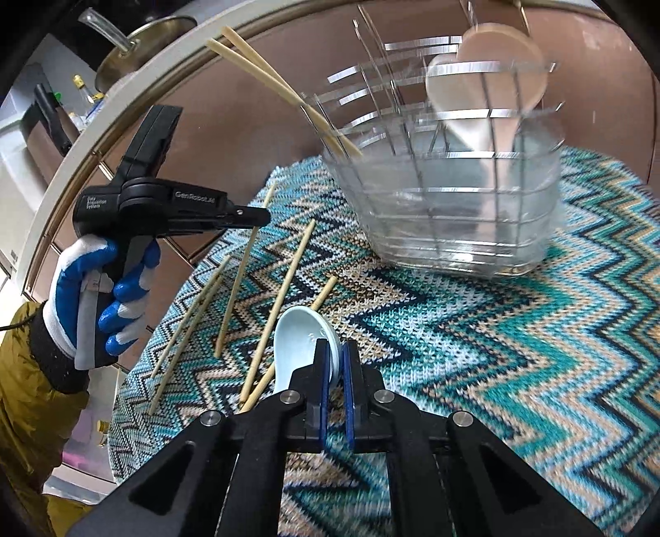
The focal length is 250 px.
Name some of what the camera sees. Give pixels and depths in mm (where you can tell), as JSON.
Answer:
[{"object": "rice paddle", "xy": [485, 82]}, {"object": "clear utensil basket", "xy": [453, 215]}, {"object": "pot lid", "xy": [144, 46]}, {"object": "pale ceramic spoon", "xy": [300, 343], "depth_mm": 136}]

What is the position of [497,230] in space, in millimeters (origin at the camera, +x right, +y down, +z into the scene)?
(87, -28, 116)

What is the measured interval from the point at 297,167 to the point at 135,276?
336mm

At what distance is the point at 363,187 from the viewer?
0.447 feet

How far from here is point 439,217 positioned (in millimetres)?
129

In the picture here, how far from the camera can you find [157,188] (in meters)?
0.127

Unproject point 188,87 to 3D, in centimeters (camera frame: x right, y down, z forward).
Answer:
(-25.0, -32.8, 28.0)

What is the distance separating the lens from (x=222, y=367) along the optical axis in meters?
0.205

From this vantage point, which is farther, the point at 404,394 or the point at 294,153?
the point at 294,153

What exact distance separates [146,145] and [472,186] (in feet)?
0.693

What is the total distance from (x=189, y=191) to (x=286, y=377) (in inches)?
5.47

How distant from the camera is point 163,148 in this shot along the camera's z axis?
0.142m

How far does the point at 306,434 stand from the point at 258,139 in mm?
468

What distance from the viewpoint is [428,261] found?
0.543ft

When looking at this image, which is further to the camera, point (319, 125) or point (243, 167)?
point (243, 167)

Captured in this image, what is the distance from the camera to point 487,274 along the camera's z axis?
14.5 cm

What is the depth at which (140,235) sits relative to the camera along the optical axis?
14.5 cm

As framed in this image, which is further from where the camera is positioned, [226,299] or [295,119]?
[295,119]
